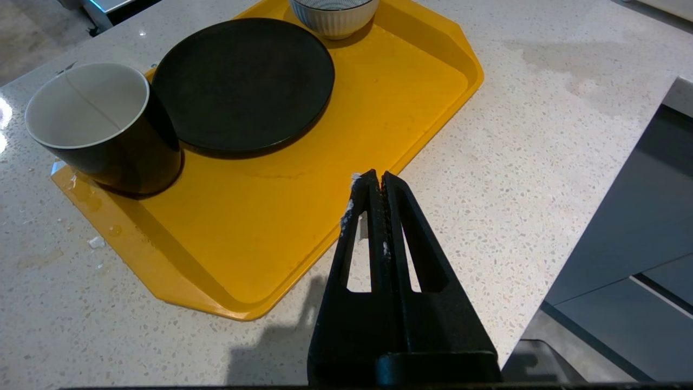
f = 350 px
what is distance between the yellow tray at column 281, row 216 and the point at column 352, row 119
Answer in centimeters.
About 13.7 cm.
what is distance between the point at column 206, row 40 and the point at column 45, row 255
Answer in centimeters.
About 28.5 cm.
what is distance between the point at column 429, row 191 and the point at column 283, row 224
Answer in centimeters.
About 14.7 cm.
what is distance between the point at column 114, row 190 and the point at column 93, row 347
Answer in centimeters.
About 13.5 cm.
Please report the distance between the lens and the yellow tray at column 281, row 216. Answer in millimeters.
Maybe 337 mm.
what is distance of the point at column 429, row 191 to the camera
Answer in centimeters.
It's roughly 35.3 cm from the lens.
